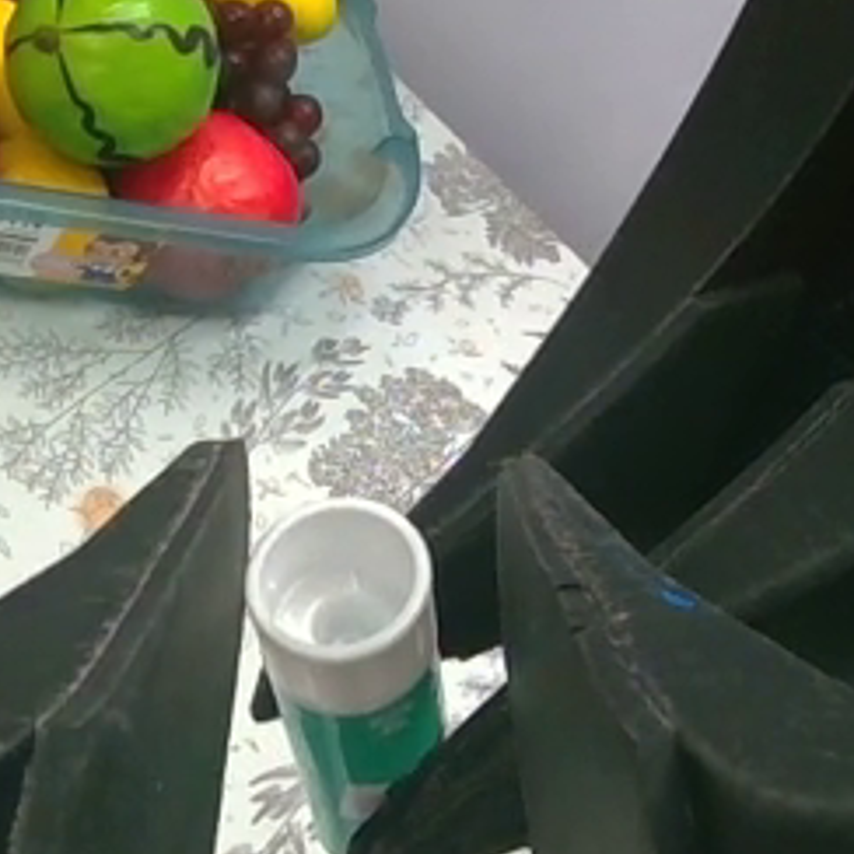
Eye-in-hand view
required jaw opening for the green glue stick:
1.8 centimetres
